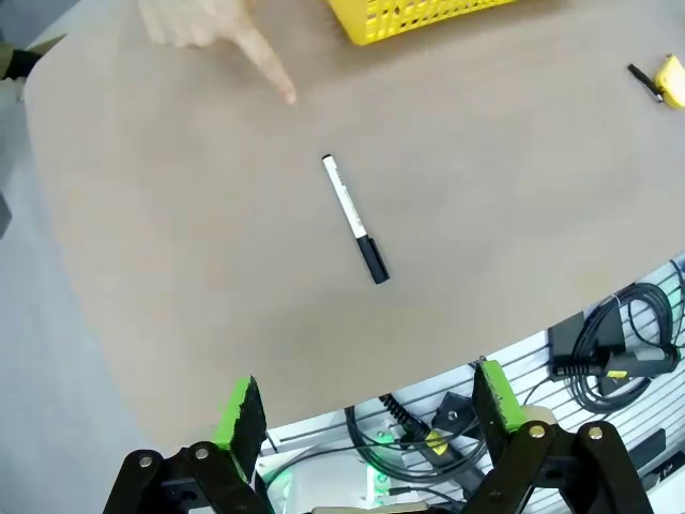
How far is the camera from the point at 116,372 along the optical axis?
1.453ft

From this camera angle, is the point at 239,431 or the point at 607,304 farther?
the point at 607,304

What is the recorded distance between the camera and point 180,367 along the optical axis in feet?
1.399

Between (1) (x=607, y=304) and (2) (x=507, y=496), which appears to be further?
(1) (x=607, y=304)

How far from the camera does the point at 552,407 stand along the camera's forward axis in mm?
538

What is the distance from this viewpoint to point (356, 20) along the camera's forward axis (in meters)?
0.291

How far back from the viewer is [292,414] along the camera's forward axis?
16.57 inches

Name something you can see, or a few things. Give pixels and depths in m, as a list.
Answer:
- tabletop (192, 269): 0.407 m

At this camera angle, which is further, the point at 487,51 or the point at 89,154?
the point at 89,154

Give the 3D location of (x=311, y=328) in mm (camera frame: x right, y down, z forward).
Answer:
(-30, 72, 404)

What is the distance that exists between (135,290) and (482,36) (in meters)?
0.486

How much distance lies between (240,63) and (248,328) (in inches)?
11.36

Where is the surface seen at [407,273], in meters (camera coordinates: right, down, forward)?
(0.067, 0.014, 0.387)

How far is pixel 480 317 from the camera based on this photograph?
387mm

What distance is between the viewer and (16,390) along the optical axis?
1.443 metres

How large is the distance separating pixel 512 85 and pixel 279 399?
0.429m

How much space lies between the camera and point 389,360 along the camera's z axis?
402 mm

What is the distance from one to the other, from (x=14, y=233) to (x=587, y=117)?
1986mm
